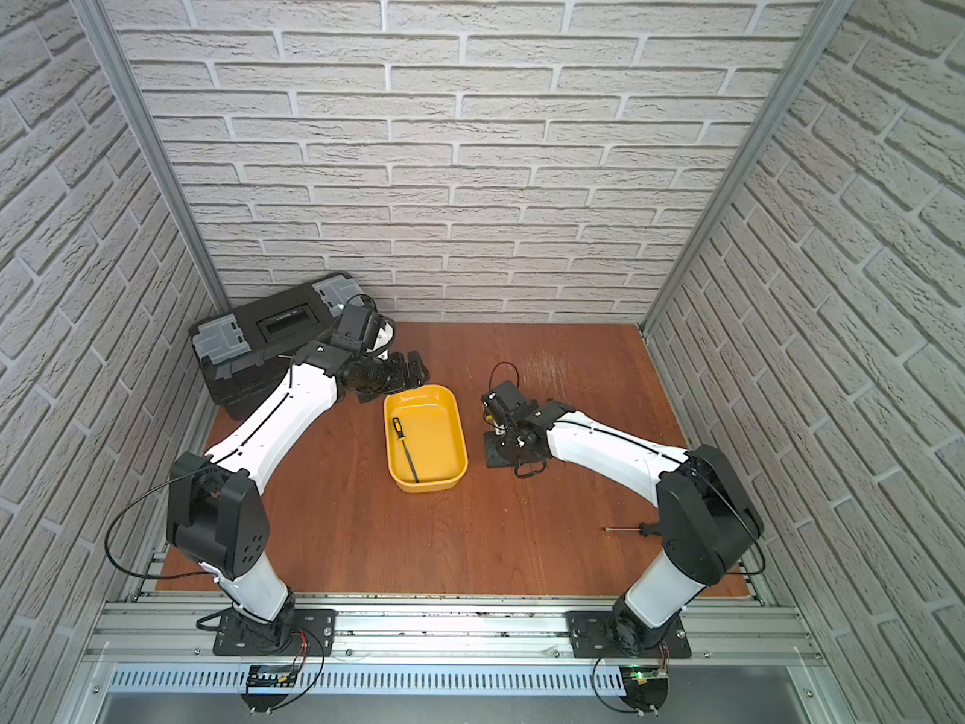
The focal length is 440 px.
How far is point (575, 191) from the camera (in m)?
0.97
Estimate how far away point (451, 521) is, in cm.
88.5
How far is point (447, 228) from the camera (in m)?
1.05
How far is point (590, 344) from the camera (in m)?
1.21
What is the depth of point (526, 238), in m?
1.06
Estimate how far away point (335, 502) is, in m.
0.91
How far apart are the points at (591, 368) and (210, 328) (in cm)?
92.9
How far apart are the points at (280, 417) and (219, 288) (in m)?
0.77
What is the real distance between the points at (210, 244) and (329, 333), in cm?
39.3
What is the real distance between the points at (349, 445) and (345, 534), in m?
0.20
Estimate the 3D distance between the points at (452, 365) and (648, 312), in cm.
58.4
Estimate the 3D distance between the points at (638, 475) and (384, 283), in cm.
81.9
